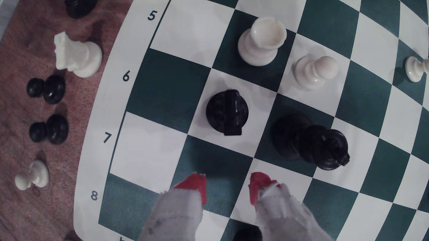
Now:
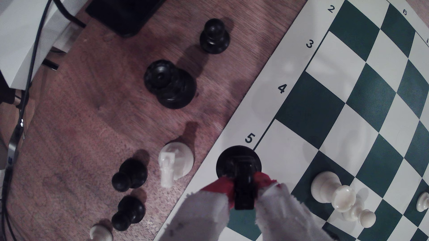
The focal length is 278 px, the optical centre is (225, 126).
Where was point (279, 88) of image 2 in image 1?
out of view
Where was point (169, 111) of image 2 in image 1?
[79, 20]
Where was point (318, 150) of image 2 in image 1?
[233, 9]
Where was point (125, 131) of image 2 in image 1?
[46, 53]
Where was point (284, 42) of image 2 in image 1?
out of view
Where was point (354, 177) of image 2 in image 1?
[294, 32]
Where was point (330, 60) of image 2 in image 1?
out of view
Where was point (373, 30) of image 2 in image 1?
out of view
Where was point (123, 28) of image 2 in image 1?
out of view
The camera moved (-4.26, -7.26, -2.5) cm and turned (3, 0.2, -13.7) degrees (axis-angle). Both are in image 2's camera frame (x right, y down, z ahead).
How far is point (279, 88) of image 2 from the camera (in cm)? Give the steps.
Same point in image 1: out of view, so can't triangulate
Estimated depth ~ 17.2 cm
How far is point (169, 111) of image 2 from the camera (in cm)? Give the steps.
Same point in image 1: (79, 20)
Lens distortion: too large to triangulate
Estimated depth ~ 17.0 cm
